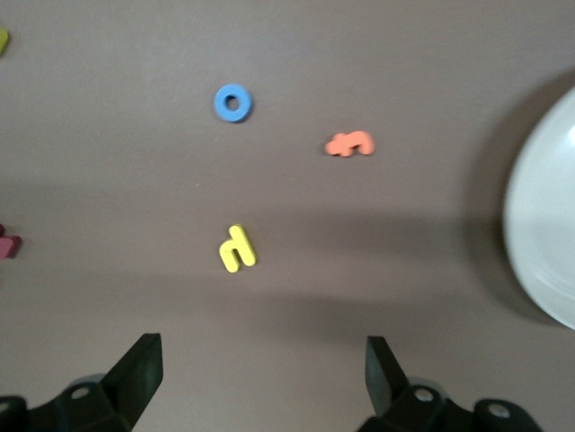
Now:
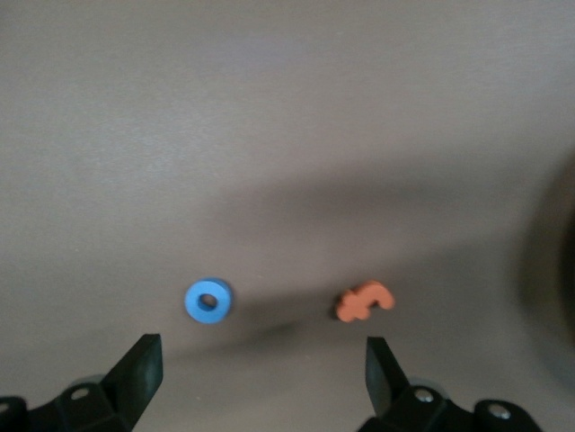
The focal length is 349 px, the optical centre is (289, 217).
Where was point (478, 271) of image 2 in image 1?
[442, 152]
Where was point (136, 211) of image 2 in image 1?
[200, 14]
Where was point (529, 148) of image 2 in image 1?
[514, 66]
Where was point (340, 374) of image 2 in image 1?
[311, 201]
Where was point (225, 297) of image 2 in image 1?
[246, 100]
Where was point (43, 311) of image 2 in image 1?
[101, 72]
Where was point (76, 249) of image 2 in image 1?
[143, 29]
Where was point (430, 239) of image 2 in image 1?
[415, 114]
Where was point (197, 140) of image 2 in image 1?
out of view
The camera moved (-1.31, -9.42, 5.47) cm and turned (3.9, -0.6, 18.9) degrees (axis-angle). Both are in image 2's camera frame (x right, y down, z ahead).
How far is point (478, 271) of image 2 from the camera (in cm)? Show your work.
Same point in image 1: (442, 152)
Lens distortion: small
With the camera's turn undone = (442, 152) rotated by (-3.9, 0.6, -18.9) degrees = (419, 130)
Disparity in y = 130 - 271 = -141 px
Pixels from centre = 130 - 217 = -87 px
Depth = (focal length * move down - pixels from centre * move ahead) / disparity = (349 * (-9.42) - (-87) * 5.47) / (-141) = (-3287.58 - (-475.89)) / (-141) = -2811.69 / (-141) = 19.9 cm
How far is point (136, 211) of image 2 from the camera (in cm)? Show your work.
Same point in image 1: (200, 14)
Lens distortion: small
With the camera's turn undone = (200, 14) rotated by (-3.9, 0.6, -18.9) degrees = (152, 82)
Disparity in y = 82 - 211 = -129 px
Pixels from centre = 82 - 217 = -135 px
Depth = (focal length * move down - pixels from centre * move ahead) / disparity = (349 * (-9.42) - (-135) * 5.47) / (-129) = (-3287.58 - (-738.45)) / (-129) = -2549.13 / (-129) = 19.8 cm
